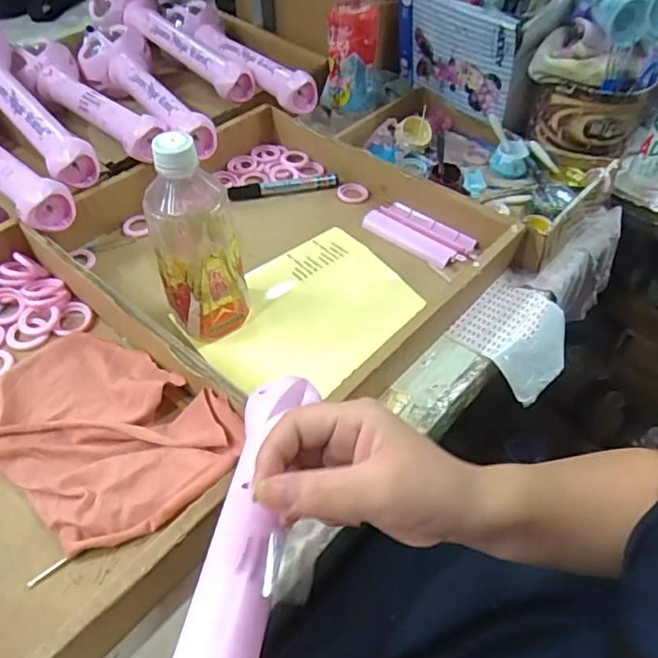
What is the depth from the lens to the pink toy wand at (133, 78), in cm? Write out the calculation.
Edges: (83, 38), (216, 130)
Real span across the view ~ 20.9 cm
Apparent span = sqrt((216 - 83)**2 + (130 - 38)**2) = 162 px
Focal length ~ 550 px
Distance = focal length * real span / apparent span = 550 * 20.9 / 162 = 71.0 cm
